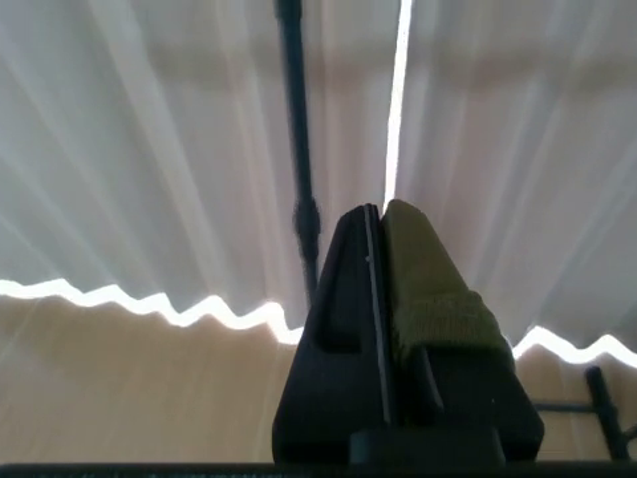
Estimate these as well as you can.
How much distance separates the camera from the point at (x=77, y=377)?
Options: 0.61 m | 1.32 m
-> 1.32 m
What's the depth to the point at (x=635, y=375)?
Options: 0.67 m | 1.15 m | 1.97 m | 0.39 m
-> 1.15 m
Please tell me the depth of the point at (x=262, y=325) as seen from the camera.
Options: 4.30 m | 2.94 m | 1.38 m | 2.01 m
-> 1.38 m
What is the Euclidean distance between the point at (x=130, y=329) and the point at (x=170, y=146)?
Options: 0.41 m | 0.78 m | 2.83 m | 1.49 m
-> 0.78 m
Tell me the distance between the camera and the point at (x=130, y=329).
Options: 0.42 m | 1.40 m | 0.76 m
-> 1.40 m
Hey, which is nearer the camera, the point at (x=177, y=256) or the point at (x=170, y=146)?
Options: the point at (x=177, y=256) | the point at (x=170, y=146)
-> the point at (x=170, y=146)
